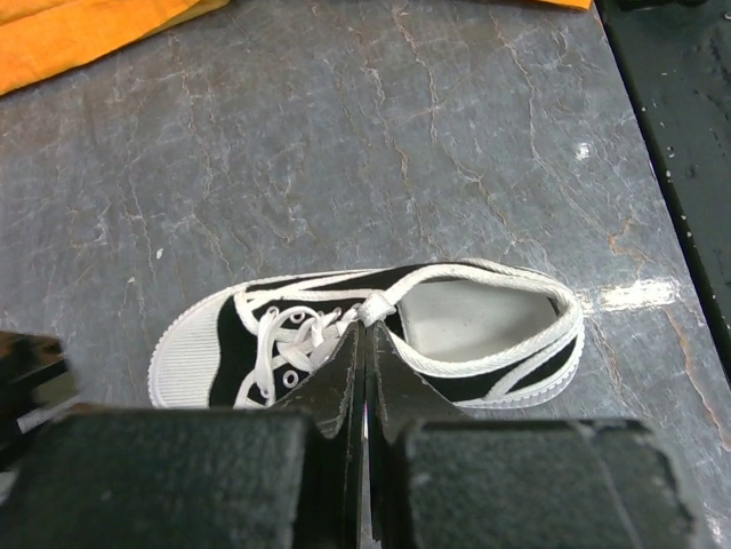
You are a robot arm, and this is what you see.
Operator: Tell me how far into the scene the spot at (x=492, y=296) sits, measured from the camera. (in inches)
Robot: About 9.6 inches
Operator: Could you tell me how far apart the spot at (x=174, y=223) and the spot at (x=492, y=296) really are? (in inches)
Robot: About 9.4 inches
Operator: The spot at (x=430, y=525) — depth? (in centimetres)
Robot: About 2.9 centimetres
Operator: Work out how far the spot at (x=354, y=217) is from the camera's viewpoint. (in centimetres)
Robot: About 31.6 centimetres
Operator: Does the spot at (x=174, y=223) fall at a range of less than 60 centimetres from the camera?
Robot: Yes
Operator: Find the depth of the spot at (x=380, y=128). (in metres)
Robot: About 0.338 metres
